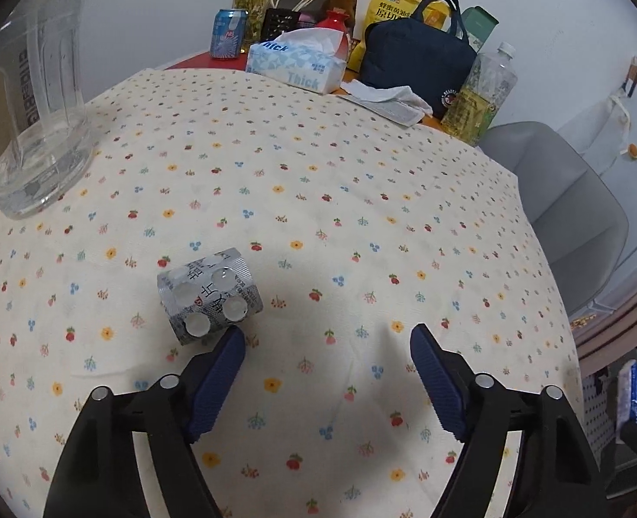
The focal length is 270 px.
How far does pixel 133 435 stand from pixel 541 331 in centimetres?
31.6

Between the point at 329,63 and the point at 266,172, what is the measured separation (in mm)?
236

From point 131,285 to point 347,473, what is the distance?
146mm

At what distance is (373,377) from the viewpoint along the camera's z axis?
126 millimetres

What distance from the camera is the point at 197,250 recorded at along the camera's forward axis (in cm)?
14.4

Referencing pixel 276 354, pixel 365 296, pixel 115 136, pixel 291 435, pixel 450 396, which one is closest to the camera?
pixel 450 396

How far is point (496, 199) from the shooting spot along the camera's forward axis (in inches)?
11.98

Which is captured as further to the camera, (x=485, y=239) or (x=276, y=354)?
(x=485, y=239)

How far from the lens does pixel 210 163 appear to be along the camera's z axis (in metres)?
0.19

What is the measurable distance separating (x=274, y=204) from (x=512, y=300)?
0.723 feet

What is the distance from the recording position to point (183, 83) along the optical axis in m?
0.29

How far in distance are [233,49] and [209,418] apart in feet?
1.89

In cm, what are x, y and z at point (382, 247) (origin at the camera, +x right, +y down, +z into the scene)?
(4.5, -0.8, 18.3)

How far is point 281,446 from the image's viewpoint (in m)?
0.10

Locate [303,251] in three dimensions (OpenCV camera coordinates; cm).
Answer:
(-0.9, -0.5, 16.4)

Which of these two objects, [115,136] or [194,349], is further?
[115,136]

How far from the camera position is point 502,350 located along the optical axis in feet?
0.52

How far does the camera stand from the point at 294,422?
0.10 m

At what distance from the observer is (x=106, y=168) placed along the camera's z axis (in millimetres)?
161

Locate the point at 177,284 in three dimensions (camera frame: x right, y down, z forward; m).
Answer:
(-0.061, 0.011, 0.103)

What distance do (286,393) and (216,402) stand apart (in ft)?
0.14

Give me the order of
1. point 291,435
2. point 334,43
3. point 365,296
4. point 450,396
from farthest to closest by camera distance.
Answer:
point 334,43, point 365,296, point 291,435, point 450,396
